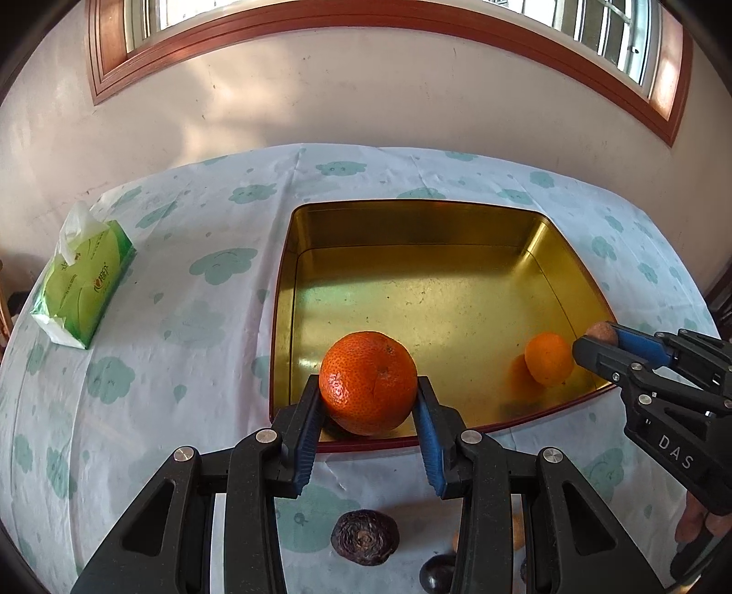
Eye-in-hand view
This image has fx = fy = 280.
Camera-wise, the tin at (458,229) or the table at (192,320), which is closer?
The table.
Is the spot at pixel (267,302) in excess of 120 mm from the lens?
Yep.
What's the 3D distance the spot at pixel (366,307) to the table at (192,320)?
142 mm.
How far does the camera sit from the spot at pixel (439,341)?
196 mm.
Work out how far the spot at pixel (366,307) is from the camera's viewpoint.
211 mm.
Which has the larger depth value, the spot at pixel (254,435) or the spot at pixel (350,67)?
The spot at pixel (350,67).
